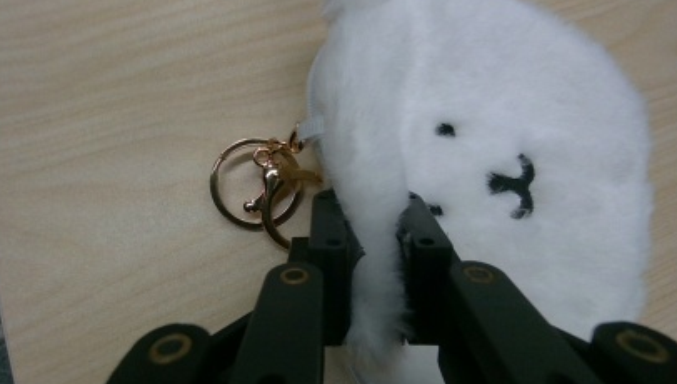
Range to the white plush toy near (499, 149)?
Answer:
128mm.
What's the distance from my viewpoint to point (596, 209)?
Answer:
133mm.
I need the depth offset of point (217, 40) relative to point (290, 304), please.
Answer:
66mm.
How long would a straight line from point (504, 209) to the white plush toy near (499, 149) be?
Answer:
21mm.
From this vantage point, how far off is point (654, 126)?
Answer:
153mm.
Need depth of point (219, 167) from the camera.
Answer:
120mm.
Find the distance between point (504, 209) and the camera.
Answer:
123mm.
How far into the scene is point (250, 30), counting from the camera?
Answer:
132mm.
